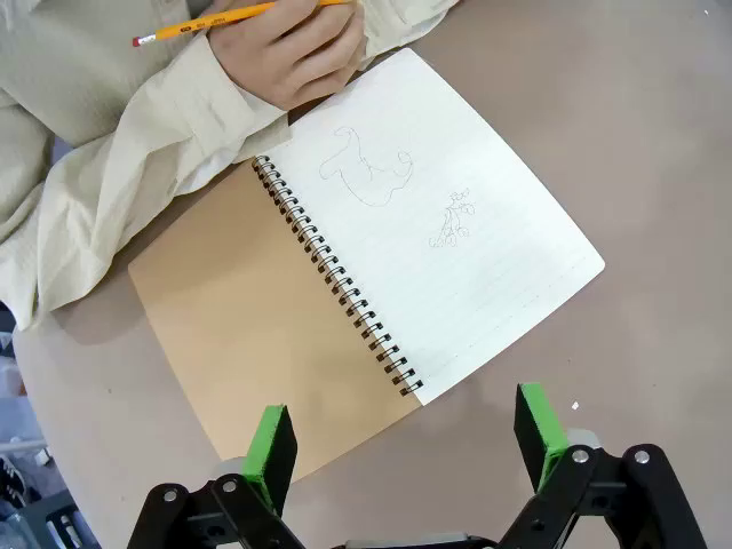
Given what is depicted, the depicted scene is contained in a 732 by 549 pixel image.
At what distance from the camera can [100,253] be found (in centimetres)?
24.2

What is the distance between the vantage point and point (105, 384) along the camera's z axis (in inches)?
10.99

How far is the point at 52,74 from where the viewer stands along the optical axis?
0.209 m

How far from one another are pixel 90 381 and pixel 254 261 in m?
0.181

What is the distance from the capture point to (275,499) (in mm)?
108

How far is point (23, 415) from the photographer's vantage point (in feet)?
4.401

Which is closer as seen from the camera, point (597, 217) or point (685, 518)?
point (685, 518)

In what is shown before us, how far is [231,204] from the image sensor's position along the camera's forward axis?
0.276 metres

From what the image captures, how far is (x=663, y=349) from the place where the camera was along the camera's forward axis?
0.694 ft

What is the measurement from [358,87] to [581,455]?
10.33 inches

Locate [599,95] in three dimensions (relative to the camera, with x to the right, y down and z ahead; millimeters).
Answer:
(164, -130, 239)

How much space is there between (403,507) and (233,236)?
8.18 inches

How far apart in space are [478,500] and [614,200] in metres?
0.205

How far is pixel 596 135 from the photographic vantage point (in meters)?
0.237

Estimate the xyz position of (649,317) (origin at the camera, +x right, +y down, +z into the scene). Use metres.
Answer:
(0.176, 0.023, 0.216)

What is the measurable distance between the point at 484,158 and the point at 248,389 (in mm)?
211

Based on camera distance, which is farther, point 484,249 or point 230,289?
point 230,289

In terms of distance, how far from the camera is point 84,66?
0.723 feet

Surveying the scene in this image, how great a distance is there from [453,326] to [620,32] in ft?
0.879

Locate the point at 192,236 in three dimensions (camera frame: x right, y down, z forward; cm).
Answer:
(-12.4, -3.2, 27.9)

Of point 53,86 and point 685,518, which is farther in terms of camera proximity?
point 53,86
